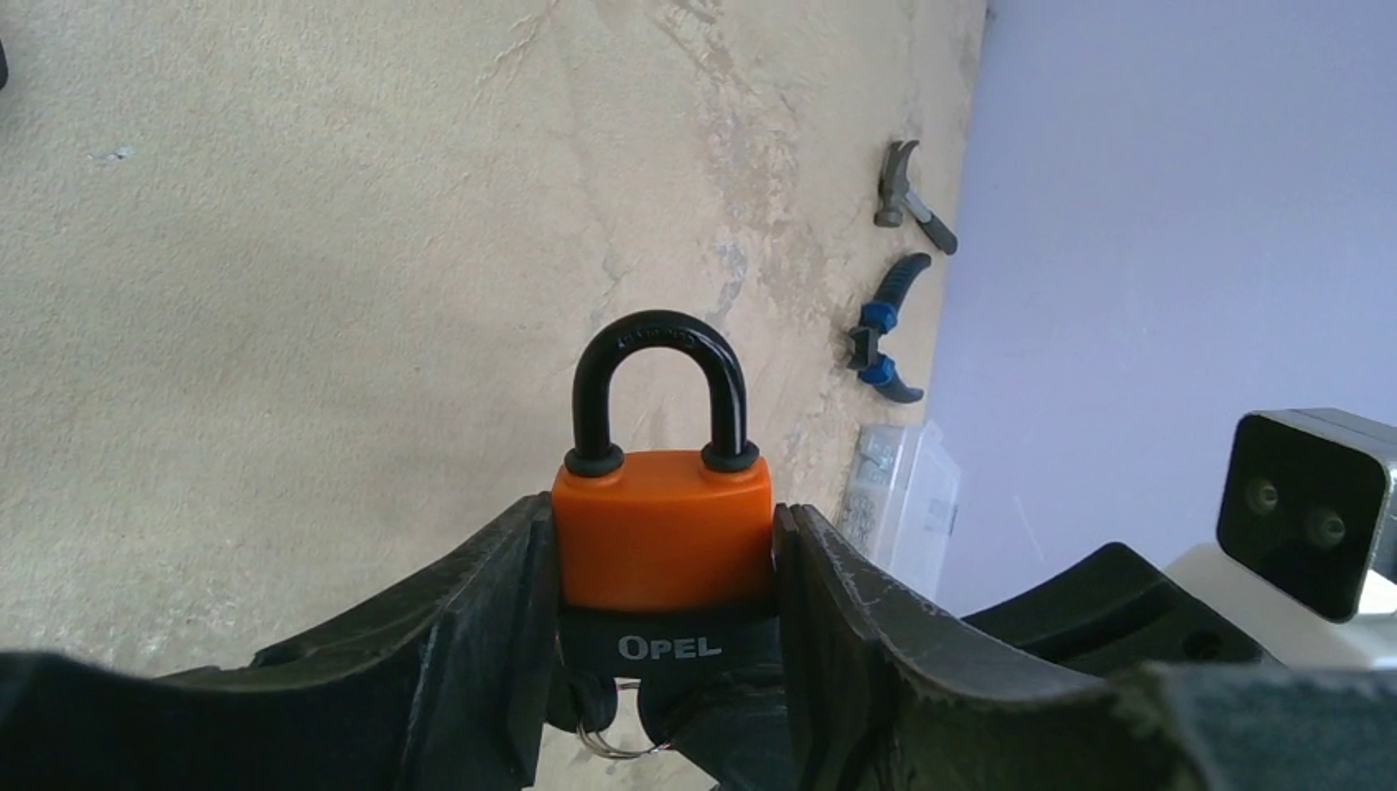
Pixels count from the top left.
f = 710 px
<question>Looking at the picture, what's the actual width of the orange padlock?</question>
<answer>About 0.039 m across.</answer>
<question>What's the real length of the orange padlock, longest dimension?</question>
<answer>0.057 m.</answer>
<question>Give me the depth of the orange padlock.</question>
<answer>Roughly 0.129 m.</answer>
